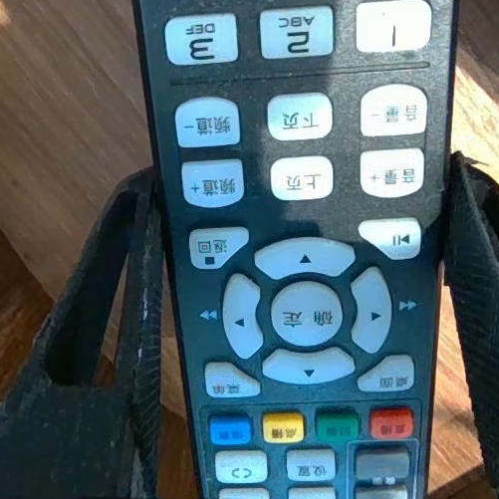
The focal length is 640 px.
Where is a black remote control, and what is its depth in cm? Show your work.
Location: (300, 29)
Edge pixels: (162, 187), (444, 187)
Size in the image = 444 - 162 = 282 px
Physical size ≈ 4.1 cm
Depth = focal length × physical size / size in the image = 640 × 4.1 / 282 = 9.3 cm
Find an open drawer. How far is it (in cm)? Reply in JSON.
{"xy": [27, 89], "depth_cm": 18.8}
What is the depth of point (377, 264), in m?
0.098
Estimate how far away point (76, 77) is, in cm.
18.6
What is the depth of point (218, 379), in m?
0.106
